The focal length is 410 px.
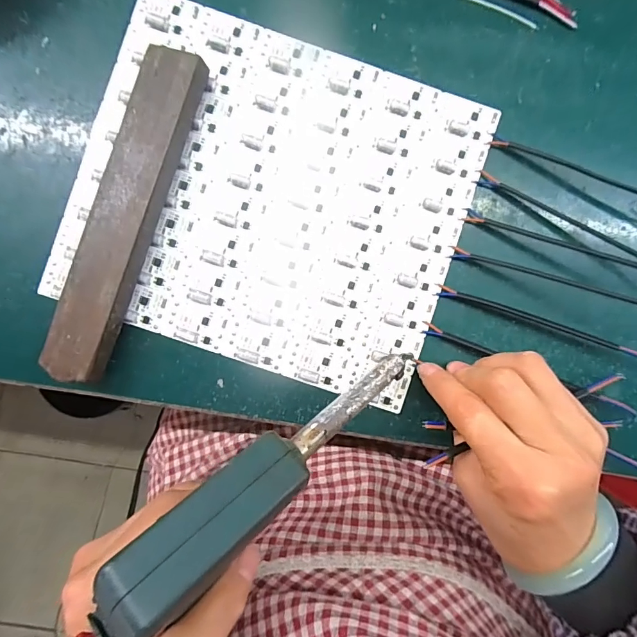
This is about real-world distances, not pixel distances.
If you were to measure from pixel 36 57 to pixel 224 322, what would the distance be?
203 millimetres

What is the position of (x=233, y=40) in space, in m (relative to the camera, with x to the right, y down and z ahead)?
(-0.053, -0.176, 0.255)

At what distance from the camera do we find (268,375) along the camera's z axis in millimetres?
263

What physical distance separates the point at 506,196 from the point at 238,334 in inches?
7.63

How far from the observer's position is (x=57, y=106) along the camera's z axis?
254 mm

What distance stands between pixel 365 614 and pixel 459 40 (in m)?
0.343

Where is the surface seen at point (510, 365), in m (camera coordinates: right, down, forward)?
(0.101, 0.025, 0.217)

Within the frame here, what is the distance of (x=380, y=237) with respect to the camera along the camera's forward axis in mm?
262

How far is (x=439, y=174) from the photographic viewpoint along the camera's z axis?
260 mm

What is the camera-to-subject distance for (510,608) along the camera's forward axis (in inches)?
11.49

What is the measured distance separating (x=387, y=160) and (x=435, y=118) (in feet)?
0.136

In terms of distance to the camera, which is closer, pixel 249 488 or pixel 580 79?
pixel 249 488

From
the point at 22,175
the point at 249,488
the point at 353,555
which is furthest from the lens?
the point at 353,555

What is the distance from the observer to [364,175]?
0.260 meters

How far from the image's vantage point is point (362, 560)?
28.5cm

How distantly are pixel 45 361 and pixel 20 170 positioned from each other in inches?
4.74

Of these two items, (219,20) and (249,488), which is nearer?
(249,488)

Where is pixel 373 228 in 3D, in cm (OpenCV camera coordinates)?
(3.5, -5.8, 26.1)

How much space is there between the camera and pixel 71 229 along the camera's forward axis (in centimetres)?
25.8

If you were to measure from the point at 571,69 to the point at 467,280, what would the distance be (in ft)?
0.500

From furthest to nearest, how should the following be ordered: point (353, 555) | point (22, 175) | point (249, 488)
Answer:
1. point (353, 555)
2. point (22, 175)
3. point (249, 488)

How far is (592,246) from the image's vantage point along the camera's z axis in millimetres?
264

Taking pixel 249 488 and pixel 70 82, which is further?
pixel 70 82
